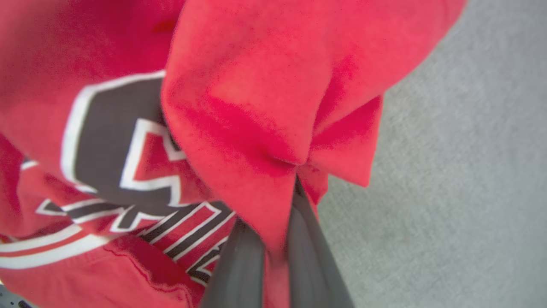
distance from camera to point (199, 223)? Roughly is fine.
around 114 millimeters

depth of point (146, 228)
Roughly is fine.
around 112 millimeters

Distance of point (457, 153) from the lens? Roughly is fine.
around 139 millimeters

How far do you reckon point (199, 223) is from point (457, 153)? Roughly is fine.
around 172 millimeters

